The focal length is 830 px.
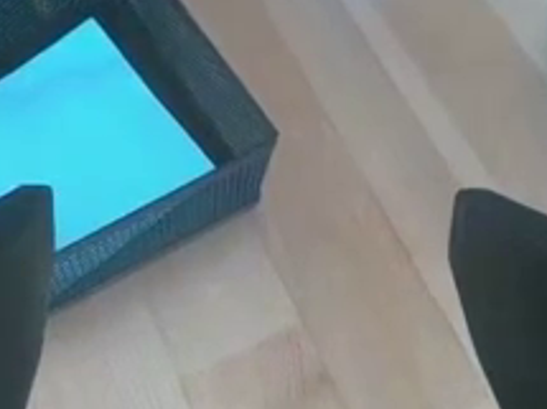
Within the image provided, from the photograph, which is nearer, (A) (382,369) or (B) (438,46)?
(A) (382,369)

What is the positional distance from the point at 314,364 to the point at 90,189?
97mm

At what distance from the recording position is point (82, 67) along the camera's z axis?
11.91 inches

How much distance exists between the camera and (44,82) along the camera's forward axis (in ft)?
0.978

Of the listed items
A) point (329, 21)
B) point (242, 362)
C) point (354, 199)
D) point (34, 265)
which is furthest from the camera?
point (329, 21)

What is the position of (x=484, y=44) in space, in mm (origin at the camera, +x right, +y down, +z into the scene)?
(89, -69, 356)

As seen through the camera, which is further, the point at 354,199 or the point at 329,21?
the point at 329,21

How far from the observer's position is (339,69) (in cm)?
33.9

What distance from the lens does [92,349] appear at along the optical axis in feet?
0.911

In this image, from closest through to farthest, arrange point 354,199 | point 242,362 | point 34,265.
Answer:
point 34,265, point 242,362, point 354,199

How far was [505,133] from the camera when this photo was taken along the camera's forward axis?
0.338 m

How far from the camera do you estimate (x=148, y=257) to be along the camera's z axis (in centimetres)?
28.8

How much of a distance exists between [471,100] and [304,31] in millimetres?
73

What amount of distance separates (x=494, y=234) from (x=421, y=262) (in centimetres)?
21.3

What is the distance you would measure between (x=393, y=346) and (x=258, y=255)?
0.181 ft

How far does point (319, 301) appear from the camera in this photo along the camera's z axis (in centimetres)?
29.8

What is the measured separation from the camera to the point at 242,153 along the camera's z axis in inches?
10.52

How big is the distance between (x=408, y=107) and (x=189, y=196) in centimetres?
11.4

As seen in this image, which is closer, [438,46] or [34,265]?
[34,265]

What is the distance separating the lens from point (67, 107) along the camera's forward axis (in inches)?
11.62

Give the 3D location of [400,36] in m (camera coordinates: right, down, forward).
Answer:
(0.053, -0.071, 0.350)

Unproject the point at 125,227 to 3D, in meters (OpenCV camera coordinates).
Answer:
(-0.047, 0.007, 0.262)

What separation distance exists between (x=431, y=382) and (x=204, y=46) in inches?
5.37
